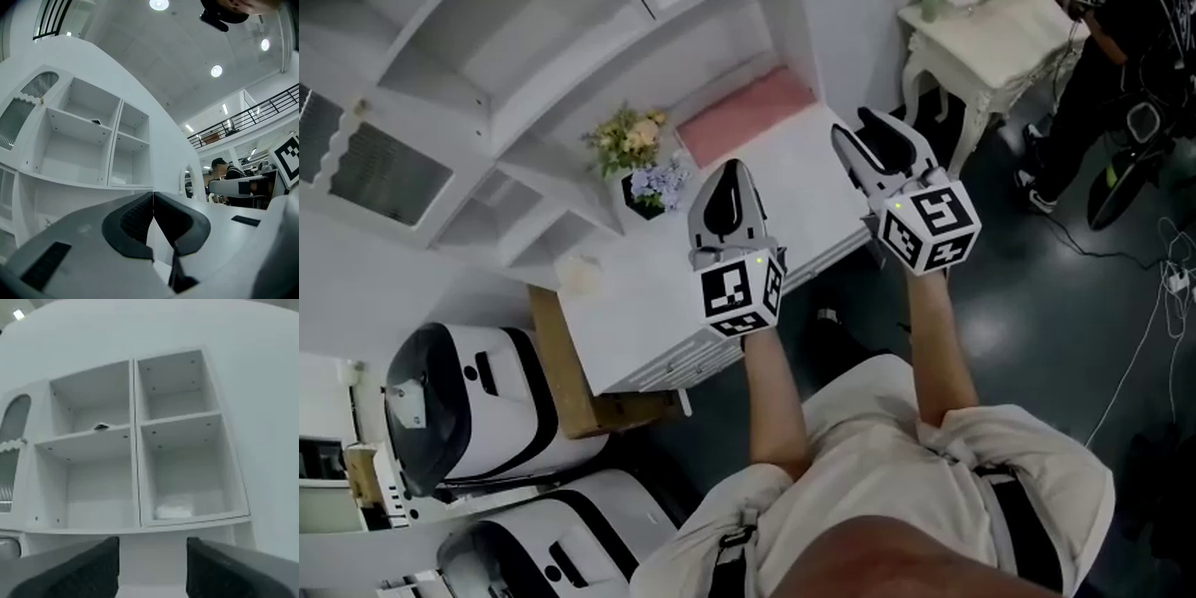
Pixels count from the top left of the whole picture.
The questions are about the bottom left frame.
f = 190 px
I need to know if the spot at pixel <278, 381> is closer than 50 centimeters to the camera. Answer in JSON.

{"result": false}

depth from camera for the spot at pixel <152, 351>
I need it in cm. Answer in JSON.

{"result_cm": 102.6}

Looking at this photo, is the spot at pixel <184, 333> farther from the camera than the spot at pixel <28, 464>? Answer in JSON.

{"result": true}

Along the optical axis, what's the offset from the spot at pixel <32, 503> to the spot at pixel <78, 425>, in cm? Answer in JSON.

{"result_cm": 32.6}

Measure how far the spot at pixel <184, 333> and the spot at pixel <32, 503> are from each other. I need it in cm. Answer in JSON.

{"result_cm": 118.3}

